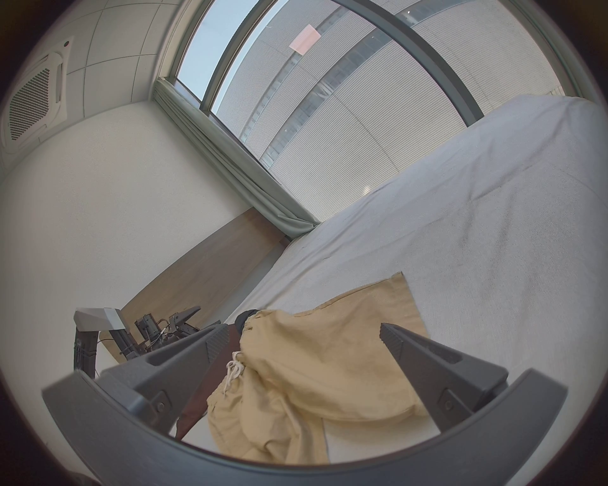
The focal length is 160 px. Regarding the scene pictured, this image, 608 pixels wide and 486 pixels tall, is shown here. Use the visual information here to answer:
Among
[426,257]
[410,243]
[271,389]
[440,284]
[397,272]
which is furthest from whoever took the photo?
[410,243]

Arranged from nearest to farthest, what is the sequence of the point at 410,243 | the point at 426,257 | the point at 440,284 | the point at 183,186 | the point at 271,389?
the point at 440,284
the point at 271,389
the point at 426,257
the point at 410,243
the point at 183,186

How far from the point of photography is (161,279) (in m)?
0.772

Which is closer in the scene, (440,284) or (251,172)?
(440,284)

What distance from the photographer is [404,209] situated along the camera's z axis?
0.439 m

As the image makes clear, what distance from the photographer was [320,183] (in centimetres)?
119.6

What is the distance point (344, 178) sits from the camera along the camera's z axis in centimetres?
110.3

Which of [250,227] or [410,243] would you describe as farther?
[250,227]

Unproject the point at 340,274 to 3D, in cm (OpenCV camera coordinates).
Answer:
(10.0, 8.4, 43.1)

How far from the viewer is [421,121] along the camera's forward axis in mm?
701

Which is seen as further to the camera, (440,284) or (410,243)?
(410,243)

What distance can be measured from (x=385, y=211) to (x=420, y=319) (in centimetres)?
43.9

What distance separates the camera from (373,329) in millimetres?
216

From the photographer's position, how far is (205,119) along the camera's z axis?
1097 mm

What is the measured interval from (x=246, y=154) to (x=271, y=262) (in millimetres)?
888

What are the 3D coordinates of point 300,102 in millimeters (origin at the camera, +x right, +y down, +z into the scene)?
(-16, -979, 928)

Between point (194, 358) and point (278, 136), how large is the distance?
4.573 ft

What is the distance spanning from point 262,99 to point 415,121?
1094 millimetres

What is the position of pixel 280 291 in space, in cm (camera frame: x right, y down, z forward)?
(-9.1, 19.4, 63.9)

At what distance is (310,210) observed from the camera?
1347 millimetres

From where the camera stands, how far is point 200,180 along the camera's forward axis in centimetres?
123.9

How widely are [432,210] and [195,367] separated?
1.533 ft

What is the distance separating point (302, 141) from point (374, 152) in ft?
1.696
